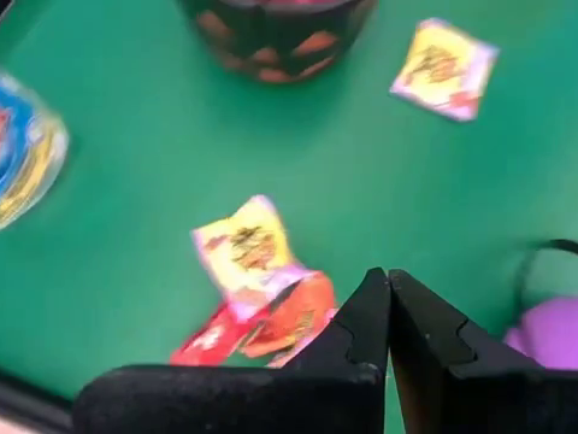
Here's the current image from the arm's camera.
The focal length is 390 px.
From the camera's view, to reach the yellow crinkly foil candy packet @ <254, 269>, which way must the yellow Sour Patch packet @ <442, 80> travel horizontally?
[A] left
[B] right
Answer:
[A]
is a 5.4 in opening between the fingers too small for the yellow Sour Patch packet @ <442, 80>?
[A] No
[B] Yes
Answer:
[A]
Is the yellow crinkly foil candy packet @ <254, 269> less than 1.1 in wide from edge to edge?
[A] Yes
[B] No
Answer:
[B]
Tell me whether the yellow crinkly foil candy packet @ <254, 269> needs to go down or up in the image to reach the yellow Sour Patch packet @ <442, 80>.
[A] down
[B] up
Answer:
[B]
